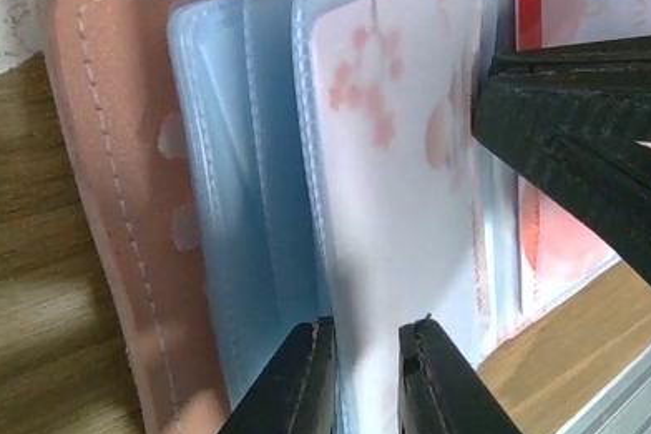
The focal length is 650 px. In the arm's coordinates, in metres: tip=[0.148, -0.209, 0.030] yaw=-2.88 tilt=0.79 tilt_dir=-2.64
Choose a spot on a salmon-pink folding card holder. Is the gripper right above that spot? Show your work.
Salmon-pink folding card holder: pixel (127, 112)
Spot straight below the gripper: (339, 344)
Error right in the image ~ -0.025 m
Error up in the image ~ 0.039 m
Image right, in the arm's axes = (cos(yaw), sin(yaw)) = (cos(-2.88), sin(-2.88)) = (-0.966, -0.259)
Image up, in the arm's axes = (-sin(yaw), cos(yaw)) = (0.259, -0.966)
Move = error right * image right + error up * image up = -0.025 * (-0.966, -0.259) + 0.039 * (0.259, -0.966) = (0.034, -0.031) m
New position = tip + move = (0.148, -0.209) + (0.034, -0.031) = (0.182, -0.240) m
Distance to move = sqrt(0.034**2 + (-0.031)**2) = 0.046 m
Lined up (within 0.02 m)? 0.046 >= 0.02, so no
